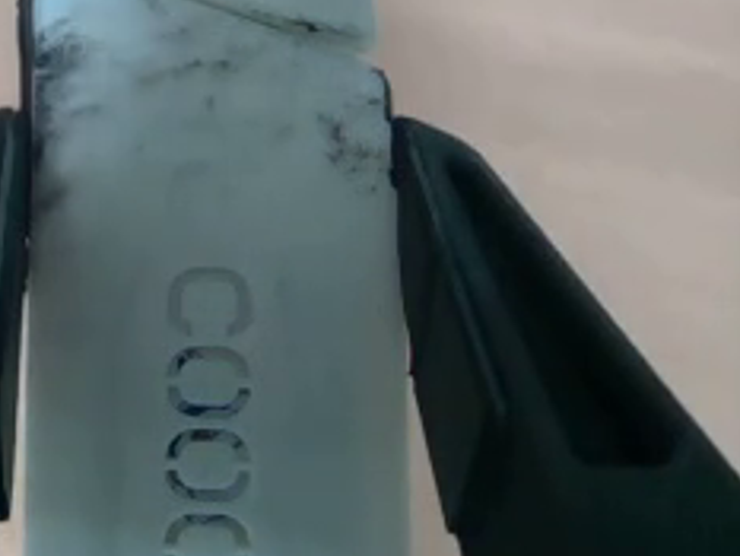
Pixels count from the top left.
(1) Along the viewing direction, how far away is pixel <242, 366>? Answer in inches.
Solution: 4.7 in
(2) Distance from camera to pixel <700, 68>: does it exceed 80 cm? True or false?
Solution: False
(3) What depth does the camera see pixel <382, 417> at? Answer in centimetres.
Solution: 12.2 cm
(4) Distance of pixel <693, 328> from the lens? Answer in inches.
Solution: 17.2 in
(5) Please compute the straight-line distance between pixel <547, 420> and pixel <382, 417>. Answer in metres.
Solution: 0.034 m
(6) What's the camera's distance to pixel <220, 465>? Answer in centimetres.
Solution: 11.7 cm
